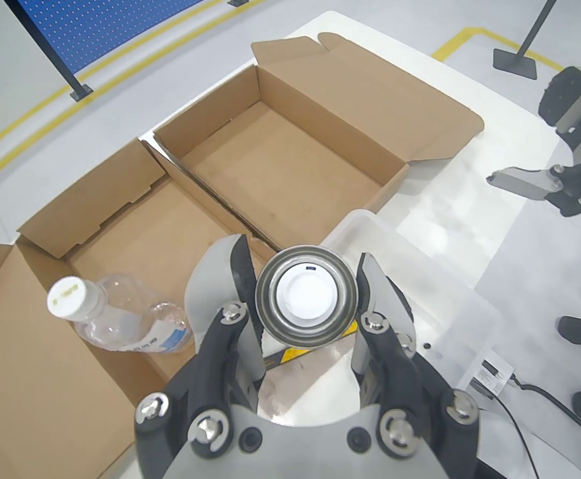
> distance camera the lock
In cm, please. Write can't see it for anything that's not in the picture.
can't see it
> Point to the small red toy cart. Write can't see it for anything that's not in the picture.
can't see it
> Where in the image do you see the metal can, and how far from the camera (in cm)? Write can't see it for anything that's not in the picture.
column 306, row 306, 11.0 cm
